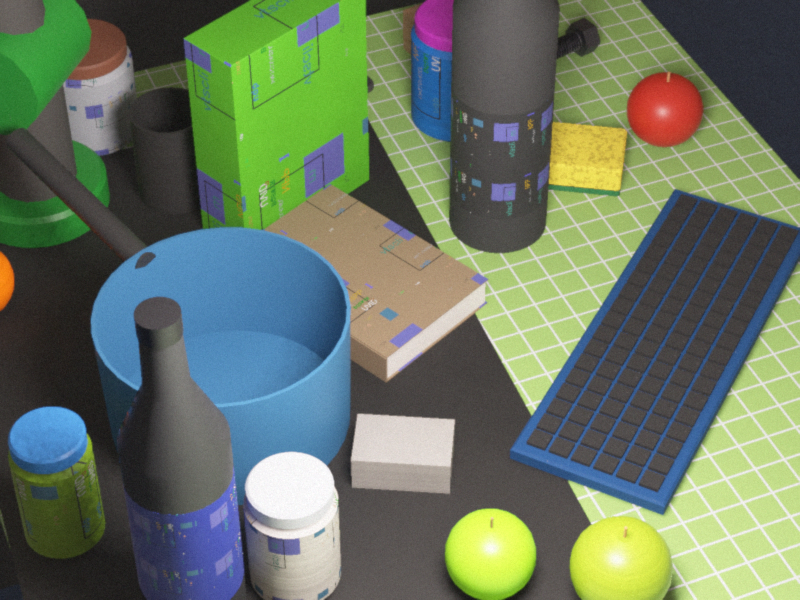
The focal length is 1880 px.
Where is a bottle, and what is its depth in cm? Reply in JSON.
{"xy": [178, 472], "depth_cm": 123.3}
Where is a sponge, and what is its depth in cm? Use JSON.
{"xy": [587, 159], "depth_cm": 171.8}
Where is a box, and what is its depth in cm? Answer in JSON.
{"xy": [278, 107], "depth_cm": 159.1}
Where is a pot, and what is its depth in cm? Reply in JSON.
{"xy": [231, 324], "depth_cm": 159.1}
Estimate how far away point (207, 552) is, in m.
1.294
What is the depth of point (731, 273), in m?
1.625
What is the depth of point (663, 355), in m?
1.553
